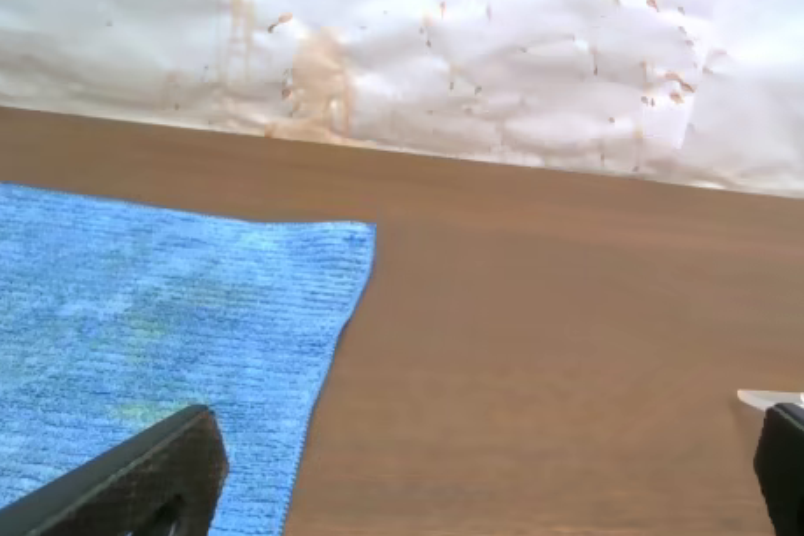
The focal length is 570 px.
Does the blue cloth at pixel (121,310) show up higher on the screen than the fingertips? yes
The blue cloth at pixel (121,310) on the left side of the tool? yes
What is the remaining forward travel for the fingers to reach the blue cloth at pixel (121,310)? 20.1 cm
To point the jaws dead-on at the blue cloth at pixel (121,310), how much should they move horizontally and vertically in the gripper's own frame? left by 23.0 cm and down by 12.3 cm
